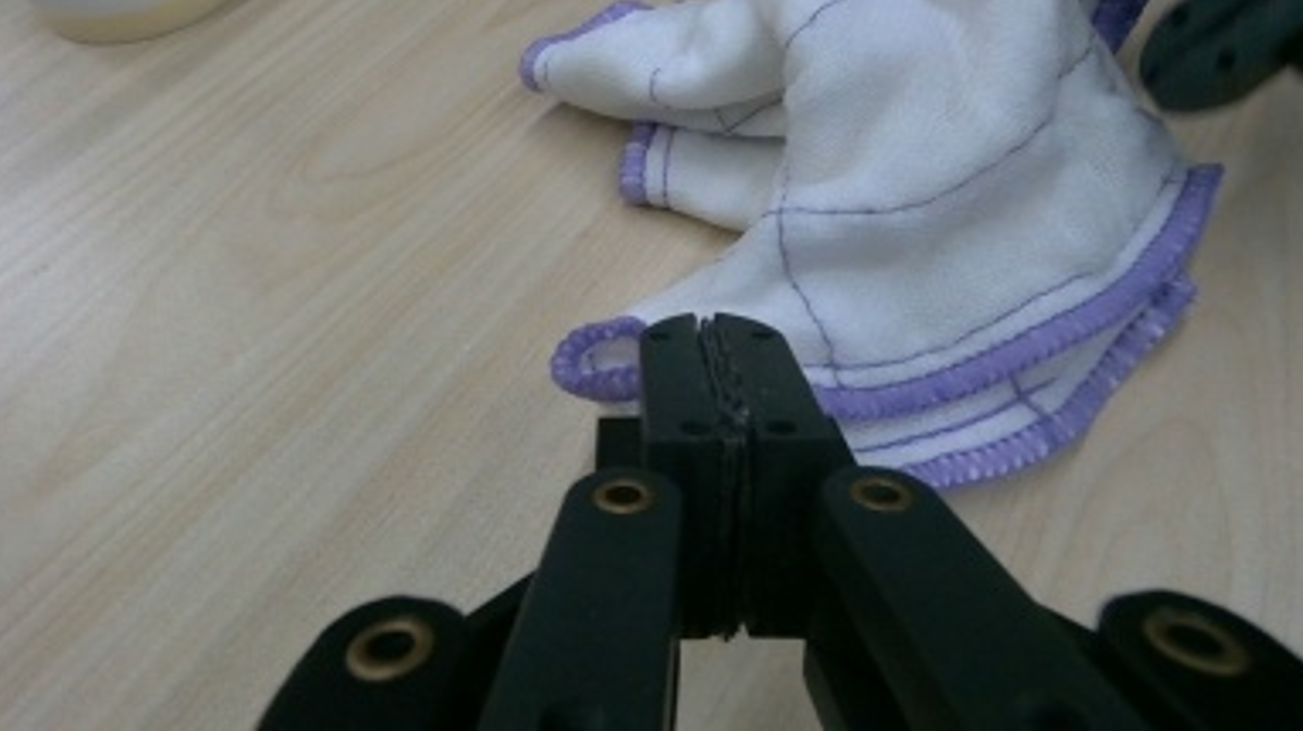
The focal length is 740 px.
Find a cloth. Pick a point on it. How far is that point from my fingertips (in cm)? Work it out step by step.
Where the fingertips would meet: pixel (709, 372), depth ~ 11.4 cm
Cloth: pixel (879, 103), depth ~ 13.5 cm
Forward = object depth - fingertip depth = 13.5 - 11.4 = 2.1 cm
Right of the fingertips ~ 3.3 cm
Down from the fingertips ~ -4.8 cm
Total distance = sqrt(forward**2 + right**2 + down**2) = sqrt(2.1**2 + 3.3**2 + (-4.8)**2) = 6.2 cm
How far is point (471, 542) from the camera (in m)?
0.136
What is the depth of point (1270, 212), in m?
0.168
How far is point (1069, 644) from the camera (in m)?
0.052
